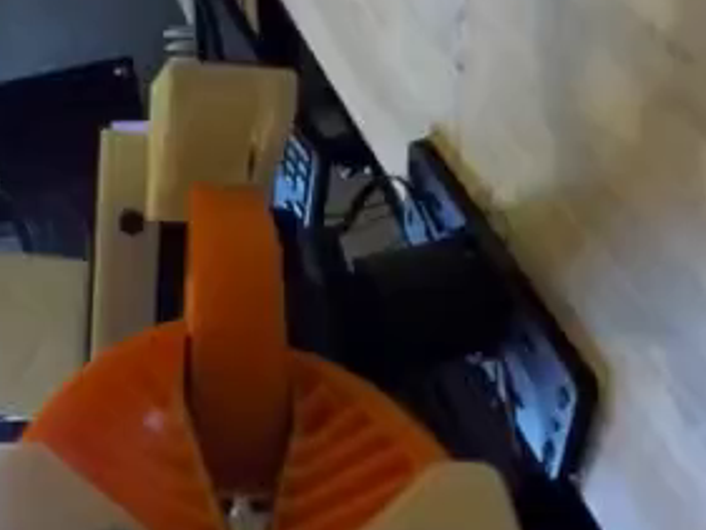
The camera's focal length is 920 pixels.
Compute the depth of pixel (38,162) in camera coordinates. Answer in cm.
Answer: 200.3 cm
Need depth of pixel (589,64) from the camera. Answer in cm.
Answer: 35.6 cm
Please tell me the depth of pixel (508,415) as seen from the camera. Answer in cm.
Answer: 47.2 cm
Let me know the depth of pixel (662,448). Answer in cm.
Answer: 36.3 cm
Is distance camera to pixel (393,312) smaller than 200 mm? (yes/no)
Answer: no
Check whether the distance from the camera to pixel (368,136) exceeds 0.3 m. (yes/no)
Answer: yes
